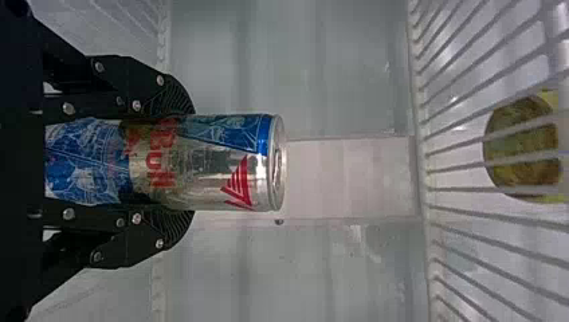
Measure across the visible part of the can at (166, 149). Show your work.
Physical size ≈ 4.5 cm
Edges: (166, 118), (166, 205)
Apparent size = 205 - 118 = 87 px
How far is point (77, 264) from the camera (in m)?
0.11
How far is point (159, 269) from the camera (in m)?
0.31
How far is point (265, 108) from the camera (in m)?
0.33
